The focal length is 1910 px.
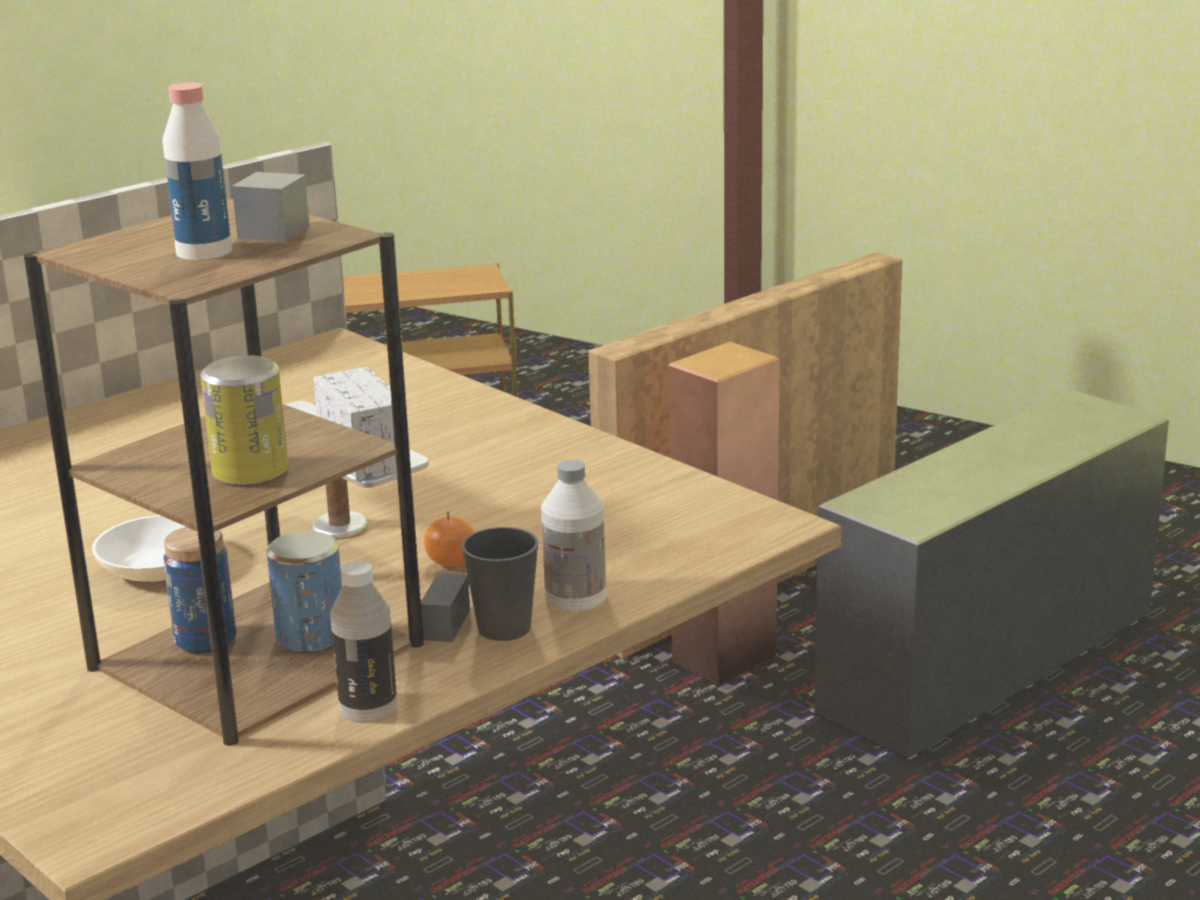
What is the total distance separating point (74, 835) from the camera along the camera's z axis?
170.5 cm

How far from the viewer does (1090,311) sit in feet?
14.720

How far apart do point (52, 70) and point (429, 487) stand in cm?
435.3

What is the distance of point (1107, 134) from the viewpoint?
4.315 m

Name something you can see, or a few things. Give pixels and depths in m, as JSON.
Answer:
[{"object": "block", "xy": [270, 206], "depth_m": 1.810}]

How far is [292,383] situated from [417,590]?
32.29 inches

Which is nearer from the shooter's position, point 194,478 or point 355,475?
point 194,478

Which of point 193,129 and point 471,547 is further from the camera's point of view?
point 471,547

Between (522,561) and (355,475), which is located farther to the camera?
(355,475)

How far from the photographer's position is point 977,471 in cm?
344.7

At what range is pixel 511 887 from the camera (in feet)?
9.999

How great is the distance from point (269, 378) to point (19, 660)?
0.455 meters

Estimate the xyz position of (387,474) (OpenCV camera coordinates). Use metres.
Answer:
(-0.238, 0.027, 2.134)

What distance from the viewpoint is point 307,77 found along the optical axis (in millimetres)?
5613

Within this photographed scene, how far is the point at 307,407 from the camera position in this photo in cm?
232.6

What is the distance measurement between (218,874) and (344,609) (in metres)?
1.405

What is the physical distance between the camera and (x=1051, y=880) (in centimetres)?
302.6

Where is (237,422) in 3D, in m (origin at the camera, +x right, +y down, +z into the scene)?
(-0.344, -0.026, 1.809)
